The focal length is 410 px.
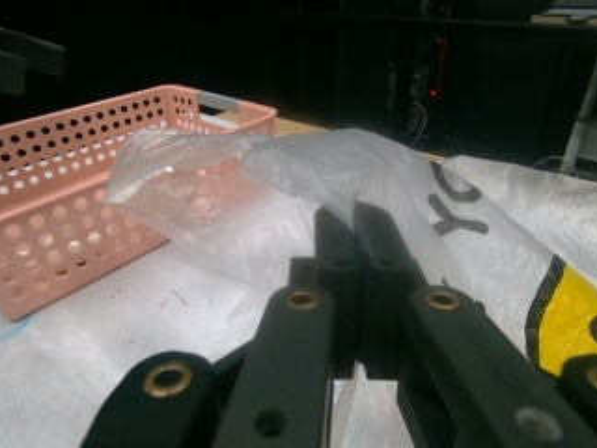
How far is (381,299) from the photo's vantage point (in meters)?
0.08

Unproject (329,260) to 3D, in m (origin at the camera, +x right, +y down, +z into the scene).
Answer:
(0.007, 0.008, 0.085)

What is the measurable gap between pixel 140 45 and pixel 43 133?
81.8 cm

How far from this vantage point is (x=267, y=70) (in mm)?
1504

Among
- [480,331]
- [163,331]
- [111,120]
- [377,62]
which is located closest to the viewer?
[480,331]

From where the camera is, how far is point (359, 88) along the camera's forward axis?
5.269 ft

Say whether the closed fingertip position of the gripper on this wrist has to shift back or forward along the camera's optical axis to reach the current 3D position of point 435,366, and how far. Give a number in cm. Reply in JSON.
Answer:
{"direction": "back", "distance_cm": 5.1}

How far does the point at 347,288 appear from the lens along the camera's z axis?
0.08 meters

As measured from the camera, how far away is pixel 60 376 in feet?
0.84

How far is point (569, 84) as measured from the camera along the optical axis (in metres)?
1.35

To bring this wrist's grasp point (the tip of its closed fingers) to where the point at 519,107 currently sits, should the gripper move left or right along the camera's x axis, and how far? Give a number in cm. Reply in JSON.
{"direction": "right", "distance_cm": 84.9}

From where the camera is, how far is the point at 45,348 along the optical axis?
0.906 feet

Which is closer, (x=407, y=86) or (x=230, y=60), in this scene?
(x=230, y=60)

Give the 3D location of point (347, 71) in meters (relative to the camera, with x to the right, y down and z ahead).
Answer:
(0.189, -0.576, 1.527)

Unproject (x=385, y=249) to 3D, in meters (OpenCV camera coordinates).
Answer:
(0.019, 0.005, 0.086)

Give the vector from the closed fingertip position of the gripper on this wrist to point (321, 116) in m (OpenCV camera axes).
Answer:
(0.080, -0.431, 1.481)

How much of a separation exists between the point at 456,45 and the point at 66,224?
179.8 cm

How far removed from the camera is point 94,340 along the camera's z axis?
0.28m

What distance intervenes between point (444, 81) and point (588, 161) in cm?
68.9

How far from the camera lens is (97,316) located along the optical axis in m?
0.30

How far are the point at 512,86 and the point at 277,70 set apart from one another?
915 mm

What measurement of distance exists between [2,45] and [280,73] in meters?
1.29

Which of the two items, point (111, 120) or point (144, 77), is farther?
point (144, 77)

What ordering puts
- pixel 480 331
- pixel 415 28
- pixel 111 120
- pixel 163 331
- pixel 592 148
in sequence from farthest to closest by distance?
pixel 592 148, pixel 415 28, pixel 111 120, pixel 163 331, pixel 480 331

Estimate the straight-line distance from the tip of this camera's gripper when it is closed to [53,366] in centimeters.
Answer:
24.1

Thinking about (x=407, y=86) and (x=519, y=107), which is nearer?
(x=519, y=107)

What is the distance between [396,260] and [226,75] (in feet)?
4.86
